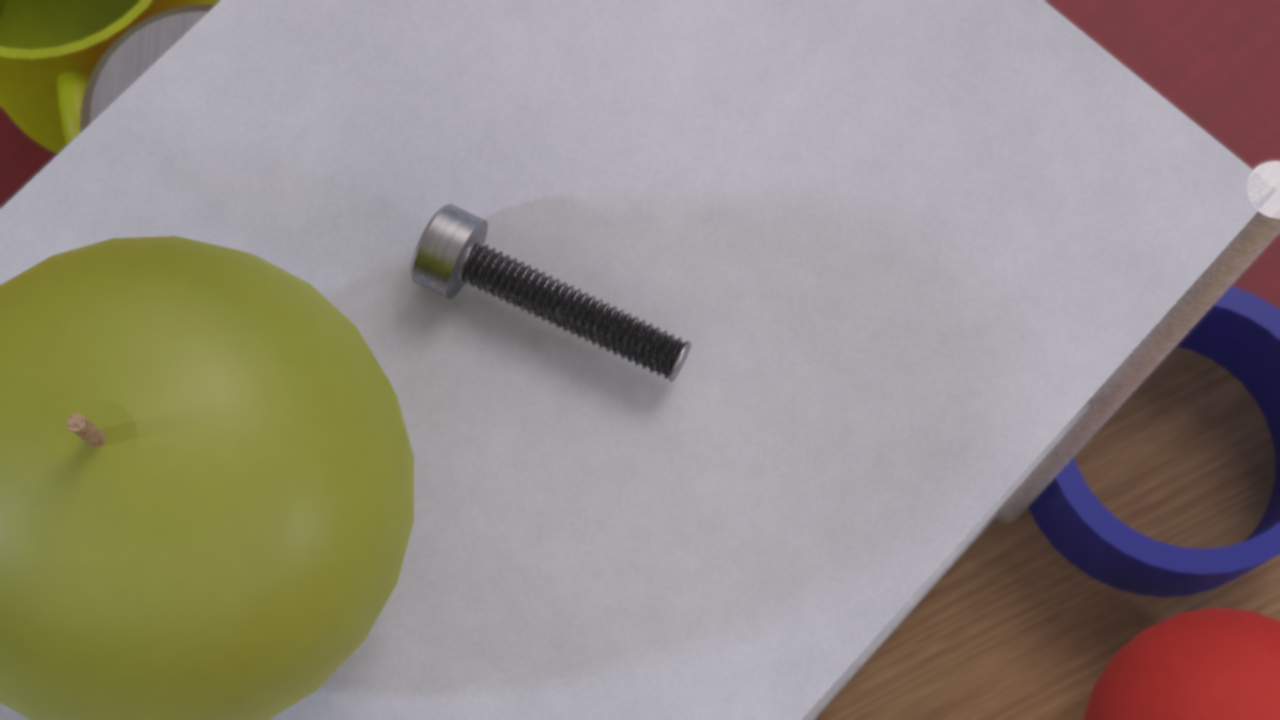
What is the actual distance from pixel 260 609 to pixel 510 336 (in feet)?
0.29

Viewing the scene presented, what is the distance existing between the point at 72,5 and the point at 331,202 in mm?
375

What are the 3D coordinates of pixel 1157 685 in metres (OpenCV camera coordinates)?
(0.146, 0.092, 0.576)

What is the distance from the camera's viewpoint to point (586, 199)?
0.37 meters

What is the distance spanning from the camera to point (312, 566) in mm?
291

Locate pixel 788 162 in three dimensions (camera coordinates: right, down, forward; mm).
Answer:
(27, -35, 367)

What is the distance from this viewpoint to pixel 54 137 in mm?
672

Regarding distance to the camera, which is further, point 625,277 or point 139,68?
point 139,68

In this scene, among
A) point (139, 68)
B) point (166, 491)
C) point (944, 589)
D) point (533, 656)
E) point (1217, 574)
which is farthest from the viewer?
point (944, 589)

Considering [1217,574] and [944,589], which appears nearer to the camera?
[1217,574]

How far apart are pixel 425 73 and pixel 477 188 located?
24mm

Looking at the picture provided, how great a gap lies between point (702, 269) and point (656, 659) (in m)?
0.07

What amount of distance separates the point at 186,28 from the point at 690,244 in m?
0.26

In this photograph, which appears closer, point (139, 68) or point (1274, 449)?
point (139, 68)

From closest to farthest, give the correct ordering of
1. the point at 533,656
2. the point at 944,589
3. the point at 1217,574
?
1. the point at 533,656
2. the point at 1217,574
3. the point at 944,589

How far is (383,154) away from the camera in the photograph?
369 mm

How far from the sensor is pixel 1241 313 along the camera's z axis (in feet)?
2.04

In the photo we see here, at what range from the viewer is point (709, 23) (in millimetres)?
374

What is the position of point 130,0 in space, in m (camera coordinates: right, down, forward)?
(-0.175, -0.123, 0.702)

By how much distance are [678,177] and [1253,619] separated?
300 millimetres

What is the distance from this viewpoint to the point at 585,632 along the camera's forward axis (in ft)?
1.14

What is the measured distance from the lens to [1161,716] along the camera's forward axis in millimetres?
571

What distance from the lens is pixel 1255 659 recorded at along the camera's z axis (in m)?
0.57
